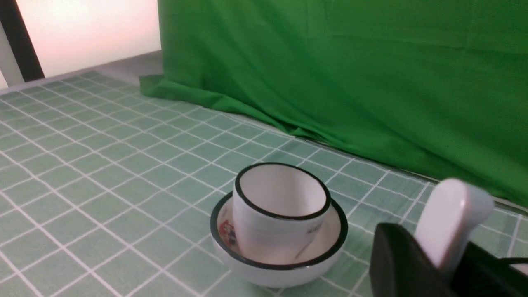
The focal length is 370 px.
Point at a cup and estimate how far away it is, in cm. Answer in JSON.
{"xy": [281, 196], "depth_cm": 32.5}
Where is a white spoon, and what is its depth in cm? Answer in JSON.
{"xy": [459, 206], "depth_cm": 8.8}
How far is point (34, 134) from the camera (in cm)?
54.5
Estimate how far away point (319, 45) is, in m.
0.491
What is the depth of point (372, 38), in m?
0.447
